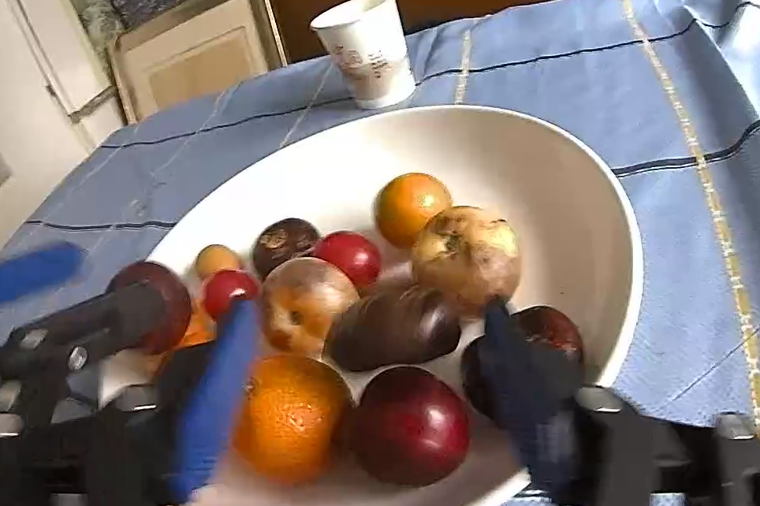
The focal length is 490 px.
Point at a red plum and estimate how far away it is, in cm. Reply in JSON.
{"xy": [408, 424], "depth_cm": 13.0}
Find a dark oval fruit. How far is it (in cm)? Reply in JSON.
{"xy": [391, 326], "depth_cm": 16.0}
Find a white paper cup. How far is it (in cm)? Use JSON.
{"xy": [368, 46], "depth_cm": 37.9}
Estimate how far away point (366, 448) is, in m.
0.132
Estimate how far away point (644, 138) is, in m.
0.255
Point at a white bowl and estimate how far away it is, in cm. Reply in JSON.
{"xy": [566, 149], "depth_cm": 22.0}
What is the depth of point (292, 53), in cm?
134.3
